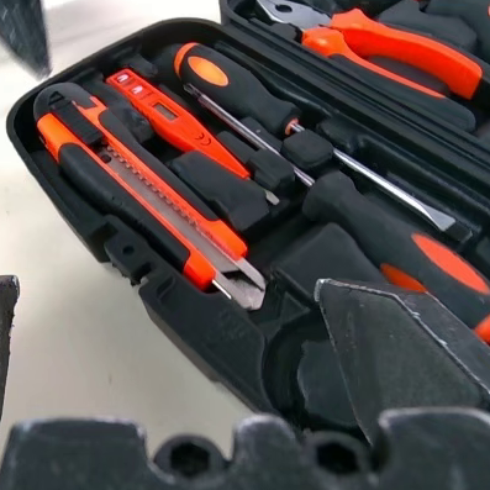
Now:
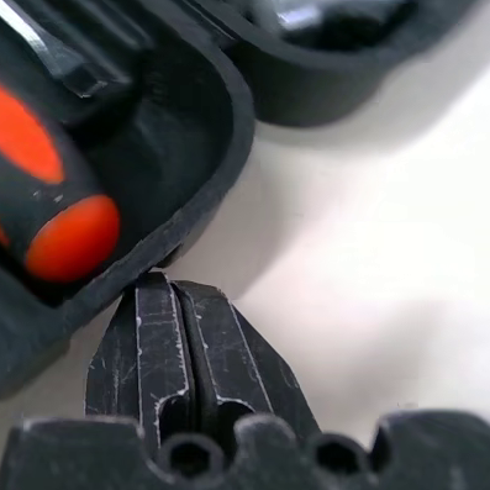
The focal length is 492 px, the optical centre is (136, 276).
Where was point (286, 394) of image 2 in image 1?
on the gripper
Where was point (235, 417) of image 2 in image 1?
on the gripper
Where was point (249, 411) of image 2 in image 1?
on the gripper
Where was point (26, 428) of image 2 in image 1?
on the gripper
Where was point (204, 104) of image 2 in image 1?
out of view
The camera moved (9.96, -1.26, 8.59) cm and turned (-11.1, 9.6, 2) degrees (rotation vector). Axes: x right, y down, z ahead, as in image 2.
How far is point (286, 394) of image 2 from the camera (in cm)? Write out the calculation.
Same point in image 1: it moves with the camera, so can't triangulate
Estimated depth ≈ 6.7 cm
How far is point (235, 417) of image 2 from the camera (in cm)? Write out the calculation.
Same point in image 1: it moves with the camera, so can't triangulate
Estimated depth ≈ 6.6 cm
